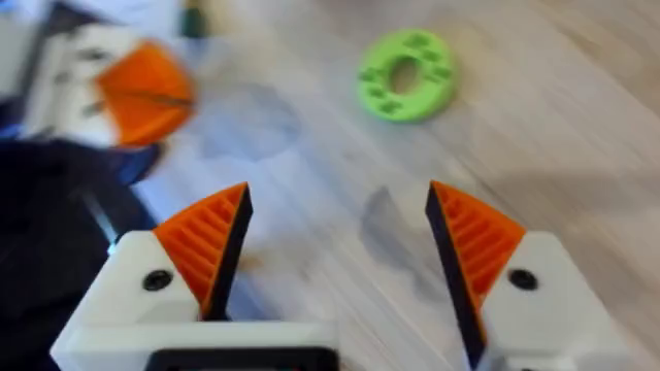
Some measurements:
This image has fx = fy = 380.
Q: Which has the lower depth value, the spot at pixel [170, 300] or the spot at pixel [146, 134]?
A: The spot at pixel [170, 300]
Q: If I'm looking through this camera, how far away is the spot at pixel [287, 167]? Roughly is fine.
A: 42 centimetres
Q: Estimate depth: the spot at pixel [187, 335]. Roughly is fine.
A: 12 centimetres
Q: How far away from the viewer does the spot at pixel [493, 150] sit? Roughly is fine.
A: 35 centimetres
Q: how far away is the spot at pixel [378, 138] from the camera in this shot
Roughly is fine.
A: 39 centimetres
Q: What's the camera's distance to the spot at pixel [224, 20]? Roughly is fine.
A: 45 centimetres
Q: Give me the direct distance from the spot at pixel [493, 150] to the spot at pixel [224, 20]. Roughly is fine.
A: 34 centimetres
